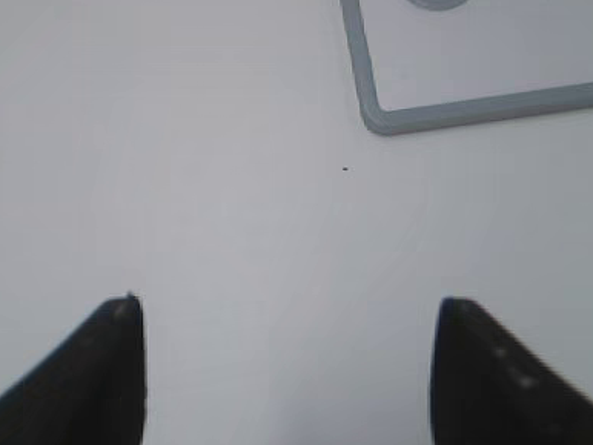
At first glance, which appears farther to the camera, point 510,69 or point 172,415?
point 510,69

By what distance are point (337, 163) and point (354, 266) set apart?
48 millimetres

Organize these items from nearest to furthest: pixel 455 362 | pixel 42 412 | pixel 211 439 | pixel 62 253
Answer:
pixel 42 412 < pixel 455 362 < pixel 211 439 < pixel 62 253

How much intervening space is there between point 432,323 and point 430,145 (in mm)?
81

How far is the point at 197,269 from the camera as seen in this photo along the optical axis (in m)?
0.336

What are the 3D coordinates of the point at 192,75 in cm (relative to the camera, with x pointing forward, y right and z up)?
(35.9, -5.0, 7.1)

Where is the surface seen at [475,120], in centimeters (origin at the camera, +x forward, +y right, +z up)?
(34.7, 8.2, 4.7)

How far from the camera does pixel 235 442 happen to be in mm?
317

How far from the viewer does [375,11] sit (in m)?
0.359

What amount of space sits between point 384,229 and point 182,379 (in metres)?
0.109

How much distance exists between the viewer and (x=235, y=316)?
0.330m

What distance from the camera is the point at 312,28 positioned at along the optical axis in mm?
364

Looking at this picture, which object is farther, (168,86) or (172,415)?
(168,86)

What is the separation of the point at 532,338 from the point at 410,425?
0.063m

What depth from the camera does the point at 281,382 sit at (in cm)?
32.2

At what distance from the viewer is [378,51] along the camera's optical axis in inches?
13.90

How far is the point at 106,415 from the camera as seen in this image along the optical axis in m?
0.100

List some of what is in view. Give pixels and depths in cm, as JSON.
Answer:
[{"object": "cutting board", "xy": [515, 103], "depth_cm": 34.4}]
